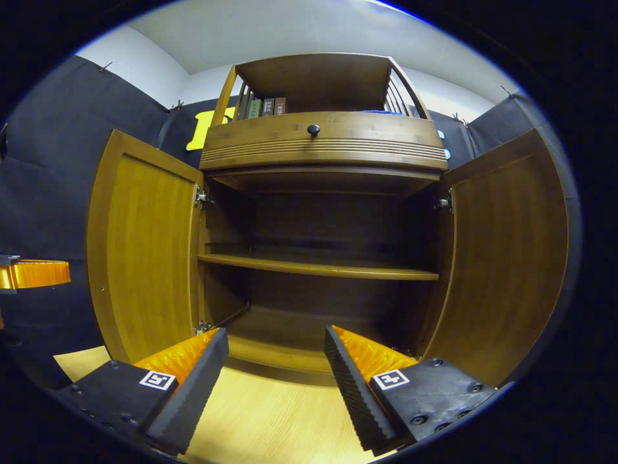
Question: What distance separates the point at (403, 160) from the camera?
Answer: 14.1 in

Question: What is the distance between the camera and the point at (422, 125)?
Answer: 14.1 in

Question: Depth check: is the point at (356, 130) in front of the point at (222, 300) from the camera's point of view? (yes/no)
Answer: yes

